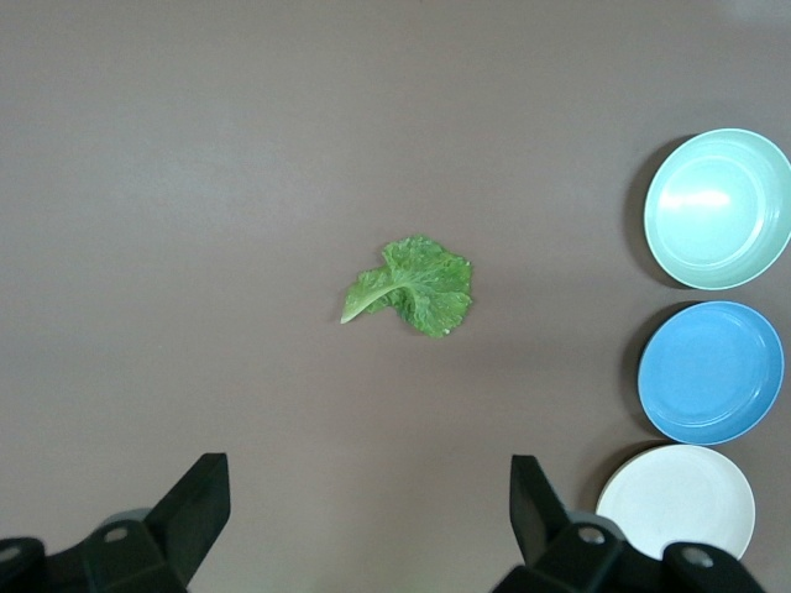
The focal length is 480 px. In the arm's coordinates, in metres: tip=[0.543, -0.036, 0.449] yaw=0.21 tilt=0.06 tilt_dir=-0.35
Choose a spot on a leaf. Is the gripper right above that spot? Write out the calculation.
Leaf: pixel (422, 281)
Going straight down, the gripper lands at: (374, 309)
Offset right in the image ≈ 0.060 m
Offset up in the image ≈ 0.036 m
Image right, in the arm's axes = (cos(yaw), sin(yaw)) = (cos(0.21), sin(0.21)) = (0.978, 0.208)
Image up, in the arm's axes = (-sin(yaw), cos(yaw)) = (-0.208, 0.978)
Move = offset right · image right + offset up · image up = 0.060 · (0.978, 0.208) + 0.036 · (-0.208, 0.978) = (0.051, 0.048) m
New position = tip + move = (0.543, -0.036) + (0.051, 0.048) = (0.594, 0.012) m
Distance to move = √(0.051² + 0.048²) = 0.070 m
Lined up (within 0.02 m)? 0.070 ≥ 0.02, so no
